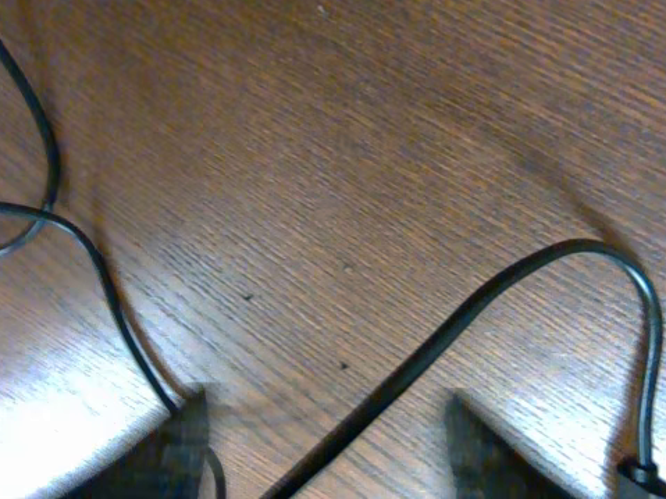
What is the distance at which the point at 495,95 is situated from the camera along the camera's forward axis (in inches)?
4.14

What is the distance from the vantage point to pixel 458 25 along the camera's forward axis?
10.3 centimetres

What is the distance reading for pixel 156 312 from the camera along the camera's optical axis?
156 mm

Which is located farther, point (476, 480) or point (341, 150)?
point (341, 150)

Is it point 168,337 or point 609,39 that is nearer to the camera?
point 609,39

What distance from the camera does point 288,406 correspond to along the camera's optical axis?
15.4 centimetres

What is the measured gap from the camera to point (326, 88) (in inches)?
4.54

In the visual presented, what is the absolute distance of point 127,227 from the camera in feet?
0.48

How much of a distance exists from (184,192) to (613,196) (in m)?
0.12

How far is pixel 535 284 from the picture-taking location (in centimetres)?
11.7

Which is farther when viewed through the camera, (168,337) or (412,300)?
(168,337)

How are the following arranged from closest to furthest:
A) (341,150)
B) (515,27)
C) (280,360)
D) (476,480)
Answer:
(476,480) < (515,27) < (341,150) < (280,360)

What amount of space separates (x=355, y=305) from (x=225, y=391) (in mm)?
61

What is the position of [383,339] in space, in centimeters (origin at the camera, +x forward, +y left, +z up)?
(13.5, -1.5, -2.7)

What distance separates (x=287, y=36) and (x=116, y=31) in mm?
51

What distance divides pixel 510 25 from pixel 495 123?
0.02 metres

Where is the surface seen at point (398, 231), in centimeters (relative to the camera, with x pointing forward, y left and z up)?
(12.3, -1.8, 0.5)

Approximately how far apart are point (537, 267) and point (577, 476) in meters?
0.07

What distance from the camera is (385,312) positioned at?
13.2 centimetres

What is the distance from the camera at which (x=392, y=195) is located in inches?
4.72

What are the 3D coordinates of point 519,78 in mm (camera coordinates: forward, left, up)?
(103, -43, 39)

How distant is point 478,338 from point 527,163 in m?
0.05

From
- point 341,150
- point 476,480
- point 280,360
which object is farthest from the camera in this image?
point 280,360
